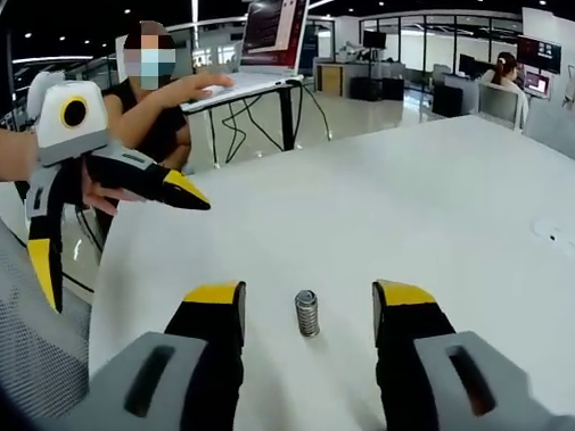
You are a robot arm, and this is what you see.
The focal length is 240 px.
distance from pixel (196, 336) to the spring @ (307, 313)	0.111 metres
pixel (460, 225)–pixel (147, 168) distance	0.403 metres
the spring @ (307, 313) depth (from camera)	0.169 metres
pixel (422, 156) z-depth	0.516 metres
pixel (196, 336) camera depth	0.072 metres
